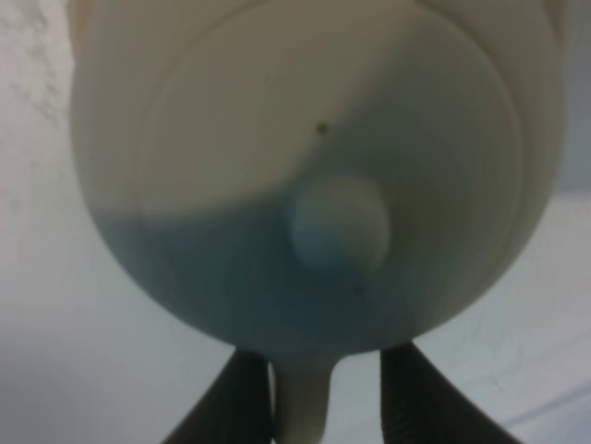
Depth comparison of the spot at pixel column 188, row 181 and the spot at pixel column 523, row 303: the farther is the spot at pixel column 523, row 303.
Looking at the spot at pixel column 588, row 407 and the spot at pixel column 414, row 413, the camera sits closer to the spot at pixel column 414, row 413.
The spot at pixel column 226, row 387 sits 3.8 inches from the camera.
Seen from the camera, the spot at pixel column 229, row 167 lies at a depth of 3.2 inches.
